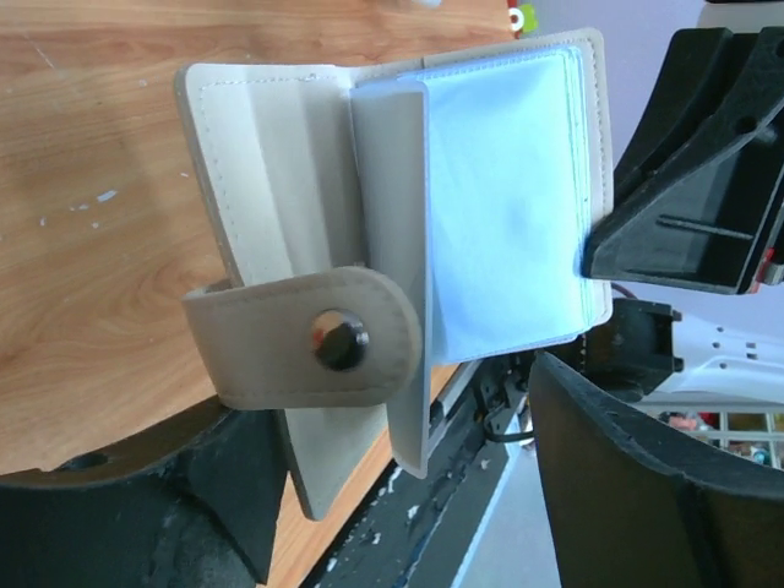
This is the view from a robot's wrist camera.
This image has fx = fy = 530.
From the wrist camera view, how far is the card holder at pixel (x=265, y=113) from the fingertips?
About 75 millimetres
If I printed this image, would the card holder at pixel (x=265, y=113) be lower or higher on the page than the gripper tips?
Higher
